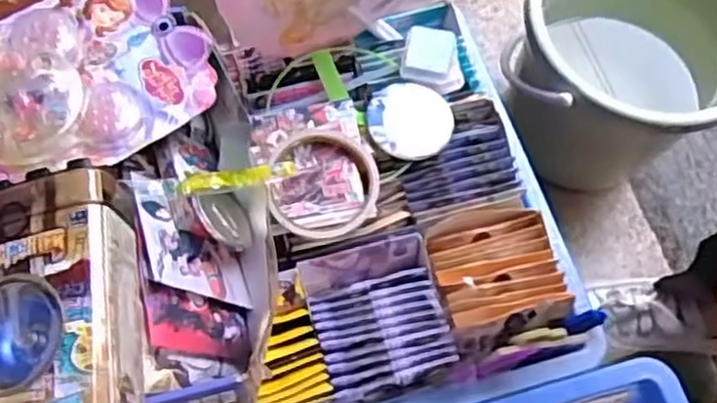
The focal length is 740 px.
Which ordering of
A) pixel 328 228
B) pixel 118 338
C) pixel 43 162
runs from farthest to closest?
pixel 328 228, pixel 43 162, pixel 118 338

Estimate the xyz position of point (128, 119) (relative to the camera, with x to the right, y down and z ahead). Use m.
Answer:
(-0.162, -0.058, 0.509)

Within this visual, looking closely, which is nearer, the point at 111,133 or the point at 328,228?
the point at 111,133

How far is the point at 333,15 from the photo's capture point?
2.054 feet

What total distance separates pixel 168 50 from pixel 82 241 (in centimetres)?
18.8

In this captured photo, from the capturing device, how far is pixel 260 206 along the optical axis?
1.766 ft

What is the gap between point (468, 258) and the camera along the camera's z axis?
23.65 inches

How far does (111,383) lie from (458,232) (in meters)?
0.32

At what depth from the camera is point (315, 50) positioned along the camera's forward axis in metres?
0.66

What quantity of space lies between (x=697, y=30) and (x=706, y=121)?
0.705 ft

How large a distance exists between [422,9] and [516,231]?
23.7cm

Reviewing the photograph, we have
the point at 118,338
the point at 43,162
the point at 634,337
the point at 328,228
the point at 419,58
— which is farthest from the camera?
the point at 634,337

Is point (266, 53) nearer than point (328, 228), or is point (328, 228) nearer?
point (328, 228)

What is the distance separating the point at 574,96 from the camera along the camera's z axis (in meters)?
0.73

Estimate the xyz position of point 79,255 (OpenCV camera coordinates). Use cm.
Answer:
(-15.8, 3.0, 40.7)

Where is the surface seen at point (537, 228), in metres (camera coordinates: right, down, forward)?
(0.145, 0.022, 0.613)

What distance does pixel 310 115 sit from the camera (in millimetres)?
612

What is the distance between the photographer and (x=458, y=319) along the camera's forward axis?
58.1cm

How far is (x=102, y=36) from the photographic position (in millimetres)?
543

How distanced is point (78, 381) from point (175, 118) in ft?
0.69

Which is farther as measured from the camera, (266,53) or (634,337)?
(634,337)

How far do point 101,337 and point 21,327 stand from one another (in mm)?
60

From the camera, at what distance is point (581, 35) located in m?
1.02
